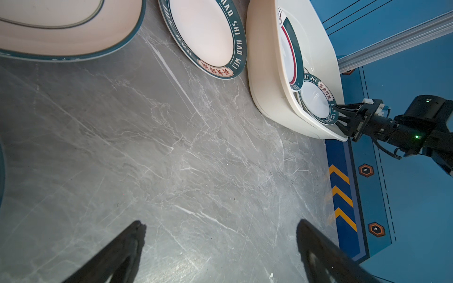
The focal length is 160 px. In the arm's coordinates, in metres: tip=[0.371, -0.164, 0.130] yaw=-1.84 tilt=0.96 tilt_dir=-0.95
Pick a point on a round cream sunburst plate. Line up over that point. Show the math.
Round cream sunburst plate: at (55, 31)
Going straight down, the gripper lands at: (149, 206)
Gap right in the image ≈ -0.098 m
Gap up in the image ≈ 0.151 m
Image right, in the arm's axes = (cos(yaw), sin(yaw)) = (cos(-1.84), sin(-1.84)) = (-0.266, -0.964)
Image up, in the arm's axes = (-sin(yaw), cos(yaw)) = (0.964, -0.266)
Move = gap right · image right + gap up · image up = -0.098 · (-0.266, -0.964) + 0.151 · (0.964, -0.266) = (0.172, 0.054) m
Target = tip + move = (0.371, -0.164) + (0.172, 0.054) = (0.543, -0.110) m
Distance to move = √(0.172² + 0.054²) = 0.180 m
Lined up before the move (within 0.02 m)? 0.180 ≥ 0.02, so no
